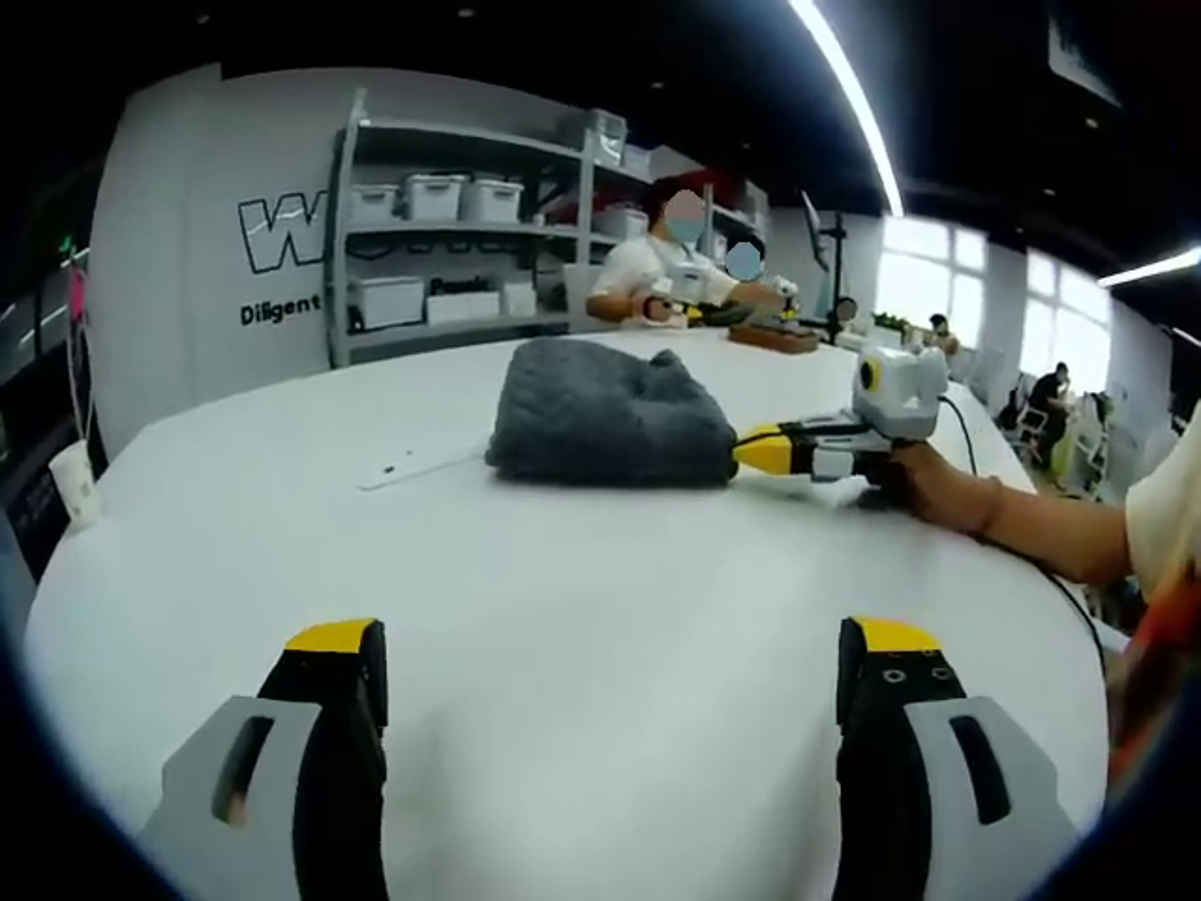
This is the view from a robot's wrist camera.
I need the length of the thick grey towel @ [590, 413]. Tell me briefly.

Maybe 18.4 centimeters.

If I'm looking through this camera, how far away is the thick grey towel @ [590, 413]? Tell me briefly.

Depth: 29.7 centimeters.

